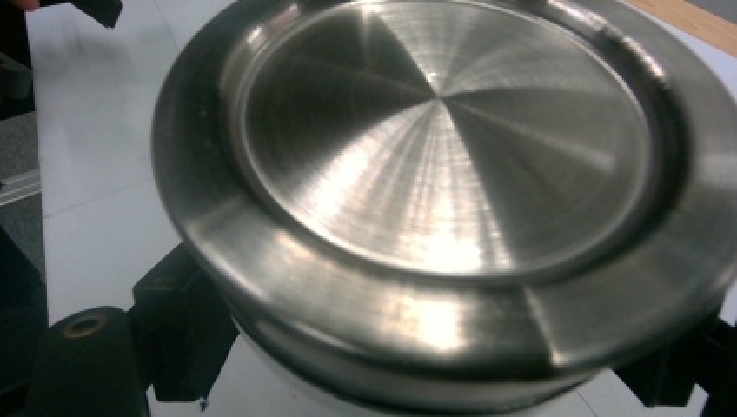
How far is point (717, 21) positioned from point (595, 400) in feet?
1.321

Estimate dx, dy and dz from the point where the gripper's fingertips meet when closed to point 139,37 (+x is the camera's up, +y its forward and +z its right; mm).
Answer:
(152, 207, -203)

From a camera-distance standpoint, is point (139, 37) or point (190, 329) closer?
point (190, 329)

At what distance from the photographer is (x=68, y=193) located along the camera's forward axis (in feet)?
0.738

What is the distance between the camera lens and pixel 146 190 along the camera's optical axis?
8.94 inches

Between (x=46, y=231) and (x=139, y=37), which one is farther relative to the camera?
(x=139, y=37)

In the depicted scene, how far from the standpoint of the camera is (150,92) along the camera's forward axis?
278mm

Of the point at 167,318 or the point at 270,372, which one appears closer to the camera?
the point at 167,318

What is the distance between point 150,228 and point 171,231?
0.042ft

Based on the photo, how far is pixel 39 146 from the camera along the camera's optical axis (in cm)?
24.7

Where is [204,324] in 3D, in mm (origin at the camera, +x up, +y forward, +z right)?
(-24, 78, -34)

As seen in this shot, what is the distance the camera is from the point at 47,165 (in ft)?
0.779

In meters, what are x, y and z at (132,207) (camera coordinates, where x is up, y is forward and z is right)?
(0.000, 0.220, -0.138)

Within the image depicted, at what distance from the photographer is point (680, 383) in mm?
75

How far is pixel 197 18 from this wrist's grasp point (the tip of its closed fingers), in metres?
0.331

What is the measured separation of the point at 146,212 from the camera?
21.8 centimetres

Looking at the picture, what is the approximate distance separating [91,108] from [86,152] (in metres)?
0.044

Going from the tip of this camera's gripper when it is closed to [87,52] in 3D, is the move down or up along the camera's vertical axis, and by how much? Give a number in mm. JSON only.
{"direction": "up", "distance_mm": 133}

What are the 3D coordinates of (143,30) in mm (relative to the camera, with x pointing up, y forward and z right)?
(154, 325, -195)

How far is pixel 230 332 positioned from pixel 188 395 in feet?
0.053

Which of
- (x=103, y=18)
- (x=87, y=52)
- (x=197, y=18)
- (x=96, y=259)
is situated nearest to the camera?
(x=96, y=259)

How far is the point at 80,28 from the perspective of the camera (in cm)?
32.4

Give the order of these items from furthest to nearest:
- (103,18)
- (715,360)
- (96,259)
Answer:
(103,18) → (96,259) → (715,360)

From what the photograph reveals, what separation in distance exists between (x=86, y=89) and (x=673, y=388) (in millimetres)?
362

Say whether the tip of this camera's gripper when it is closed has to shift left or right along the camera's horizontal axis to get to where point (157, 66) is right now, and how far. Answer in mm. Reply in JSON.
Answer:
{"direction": "left", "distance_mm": 175}

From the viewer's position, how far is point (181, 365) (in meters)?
0.074

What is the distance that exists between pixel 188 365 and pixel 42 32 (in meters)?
0.389
